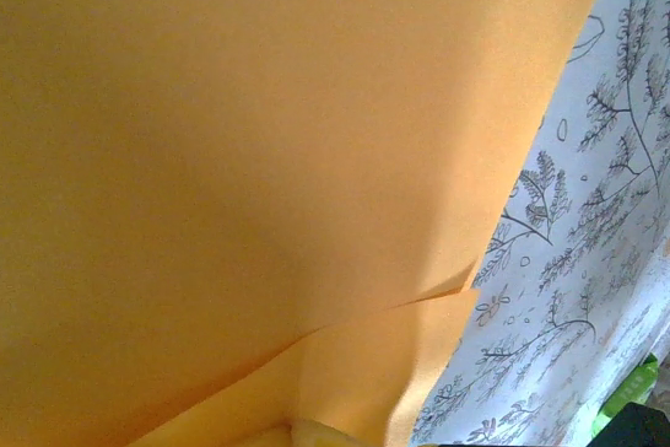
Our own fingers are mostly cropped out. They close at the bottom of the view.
What's the distance from my viewpoint to the orange-yellow sheet located at (156, 177) (cm)? Tell me briefly.
=> Roughly 5.0 centimetres from the viewpoint.
The orange-yellow sheet located at (156, 177) is on the left or the right of the end effector? Answer in a sentence.
=> Pretty sure it's left.
How should the TCP move vertically in its camera image, up or down, to point straight at the orange-yellow sheet located at (156, 177)? Answer in a sentence.
=> Move the hand up.
